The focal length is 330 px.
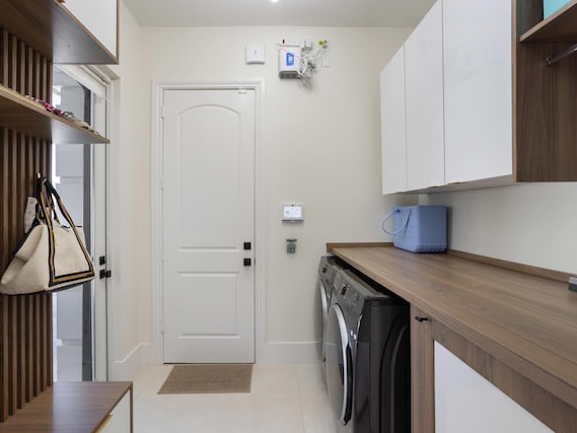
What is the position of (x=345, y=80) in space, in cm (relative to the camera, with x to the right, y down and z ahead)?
(47, -113, 275)

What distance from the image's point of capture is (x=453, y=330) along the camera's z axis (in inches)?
35.1

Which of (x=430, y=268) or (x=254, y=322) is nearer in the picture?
(x=430, y=268)

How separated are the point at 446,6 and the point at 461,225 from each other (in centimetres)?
126

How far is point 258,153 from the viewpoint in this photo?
2702mm

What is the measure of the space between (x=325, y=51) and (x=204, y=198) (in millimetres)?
1580

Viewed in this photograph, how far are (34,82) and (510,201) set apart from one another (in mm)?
2202

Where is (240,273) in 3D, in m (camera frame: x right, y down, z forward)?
(-0.40, 0.47, 2.71)

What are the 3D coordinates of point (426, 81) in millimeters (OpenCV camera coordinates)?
(736, -722, 1776)

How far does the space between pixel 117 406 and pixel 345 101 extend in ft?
8.29

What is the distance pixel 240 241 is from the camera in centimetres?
271

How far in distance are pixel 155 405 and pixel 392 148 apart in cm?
234

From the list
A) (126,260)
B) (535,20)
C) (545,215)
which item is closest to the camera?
(535,20)

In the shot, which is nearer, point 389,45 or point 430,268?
point 430,268

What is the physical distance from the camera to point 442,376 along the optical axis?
3.32 ft

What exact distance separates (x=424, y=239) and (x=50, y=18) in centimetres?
223

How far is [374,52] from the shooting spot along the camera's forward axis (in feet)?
9.03

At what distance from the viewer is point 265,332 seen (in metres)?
2.71

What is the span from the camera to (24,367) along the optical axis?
1.19 metres

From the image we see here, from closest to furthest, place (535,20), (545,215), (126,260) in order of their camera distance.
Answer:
(535,20), (545,215), (126,260)

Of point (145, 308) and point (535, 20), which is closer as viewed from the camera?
point (535, 20)

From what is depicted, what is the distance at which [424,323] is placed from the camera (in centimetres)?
111

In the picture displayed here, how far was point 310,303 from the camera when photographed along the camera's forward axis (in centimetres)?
273
